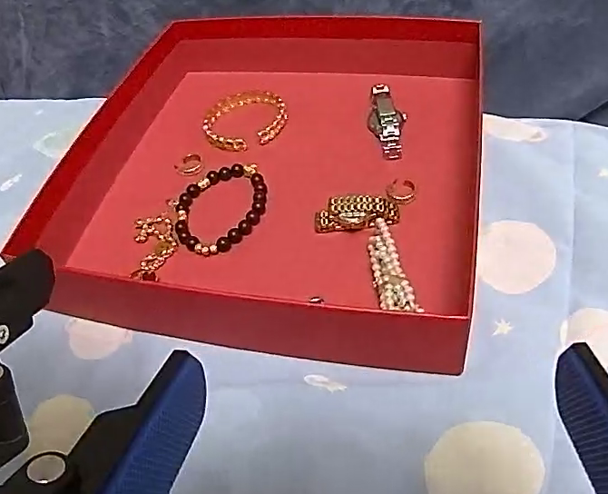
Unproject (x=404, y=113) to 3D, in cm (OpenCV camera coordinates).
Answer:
(6.8, -9.1, 36.8)

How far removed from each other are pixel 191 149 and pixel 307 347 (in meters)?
0.186

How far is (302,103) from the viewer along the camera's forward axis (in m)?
0.391

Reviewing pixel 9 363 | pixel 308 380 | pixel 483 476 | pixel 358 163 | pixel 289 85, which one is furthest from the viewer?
pixel 289 85

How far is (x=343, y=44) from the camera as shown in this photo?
0.389 metres

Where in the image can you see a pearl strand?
[392,273]

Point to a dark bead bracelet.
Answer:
[223, 210]

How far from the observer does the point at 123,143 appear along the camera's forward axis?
14.72 inches

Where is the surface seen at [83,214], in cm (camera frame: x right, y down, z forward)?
(-14.1, -1.8, 33.8)

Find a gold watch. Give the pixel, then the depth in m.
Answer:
(353, 210), 0.304 m

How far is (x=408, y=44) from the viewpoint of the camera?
1.231 ft

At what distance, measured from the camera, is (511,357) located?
0.245 m

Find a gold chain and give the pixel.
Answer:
(157, 232)

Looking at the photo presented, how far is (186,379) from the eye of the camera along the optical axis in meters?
0.108

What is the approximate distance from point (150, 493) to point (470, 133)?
12.32 inches

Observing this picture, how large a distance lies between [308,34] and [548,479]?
330 millimetres

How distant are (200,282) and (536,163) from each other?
21.1cm

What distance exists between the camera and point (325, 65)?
405 millimetres

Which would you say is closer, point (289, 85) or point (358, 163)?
point (358, 163)

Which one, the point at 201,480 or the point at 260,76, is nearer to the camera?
the point at 201,480

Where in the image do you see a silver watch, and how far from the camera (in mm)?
(387, 121), 349 mm

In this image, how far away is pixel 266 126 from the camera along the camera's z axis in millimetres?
376

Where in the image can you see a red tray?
[277,328]
